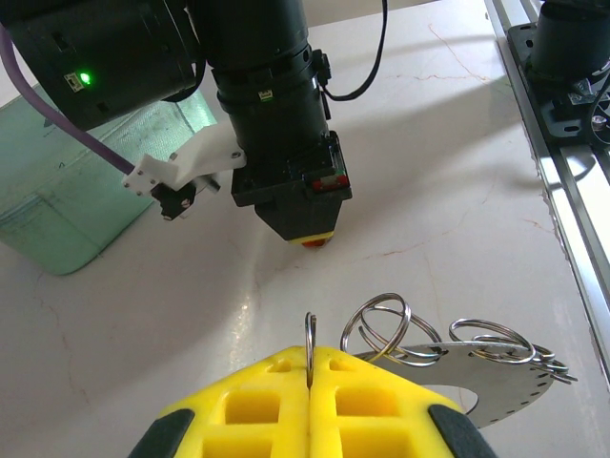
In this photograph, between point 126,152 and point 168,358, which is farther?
point 126,152

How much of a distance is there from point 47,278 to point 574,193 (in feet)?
1.580

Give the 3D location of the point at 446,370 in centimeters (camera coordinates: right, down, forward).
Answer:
(4.7, 4.8, 12.5)

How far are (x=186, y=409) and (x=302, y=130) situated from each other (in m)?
0.171

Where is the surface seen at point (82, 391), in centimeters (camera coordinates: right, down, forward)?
(-17.1, 12.5, 28.5)

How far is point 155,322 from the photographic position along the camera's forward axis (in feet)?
1.008

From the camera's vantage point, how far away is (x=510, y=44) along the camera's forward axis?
410 mm

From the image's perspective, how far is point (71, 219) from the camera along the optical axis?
343 mm

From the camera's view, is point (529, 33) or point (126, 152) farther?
point (529, 33)

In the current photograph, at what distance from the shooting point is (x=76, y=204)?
1.120ft

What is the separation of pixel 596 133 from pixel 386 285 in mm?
212

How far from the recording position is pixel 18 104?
1.460 ft

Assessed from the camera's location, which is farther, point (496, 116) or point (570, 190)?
point (496, 116)

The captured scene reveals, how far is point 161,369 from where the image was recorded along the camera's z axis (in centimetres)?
27.9

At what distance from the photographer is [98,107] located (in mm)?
160

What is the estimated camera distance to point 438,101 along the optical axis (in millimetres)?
386

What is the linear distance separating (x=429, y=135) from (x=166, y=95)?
0.263m
